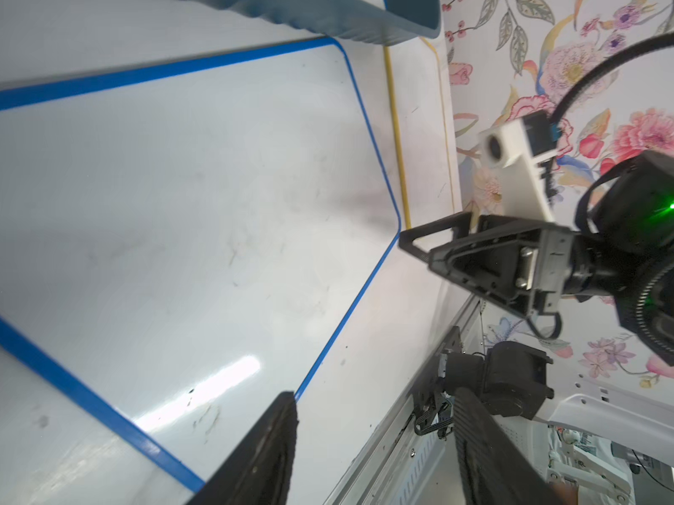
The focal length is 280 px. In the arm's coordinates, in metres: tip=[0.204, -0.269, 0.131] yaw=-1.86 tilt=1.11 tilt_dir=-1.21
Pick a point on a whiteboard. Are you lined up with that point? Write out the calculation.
Whiteboard: pixel (188, 219)
Spot straight below the gripper: (195, 356)
Offset right in the image ≈ -0.009 m
Offset up in the image ≈ 0.071 m
Image right, in the arm's axes = (cos(yaw), sin(yaw)) = (cos(-1.86), sin(-1.86)) = (-0.285, -0.958)
Image up, in the arm's axes = (-sin(yaw), cos(yaw)) = (0.958, -0.285)
Move = offset right · image right + offset up · image up = -0.009 · (-0.285, -0.958) + 0.071 · (0.958, -0.285) = (0.071, -0.012) m
Goal = tip + move = (0.204, -0.269) + (0.071, -0.012) = (0.275, -0.281) m
Distance to move = √(0.071² + (-0.012)²) = 0.072 m
Lined up (within 0.02 m)? 0.072 ≥ 0.02, so no
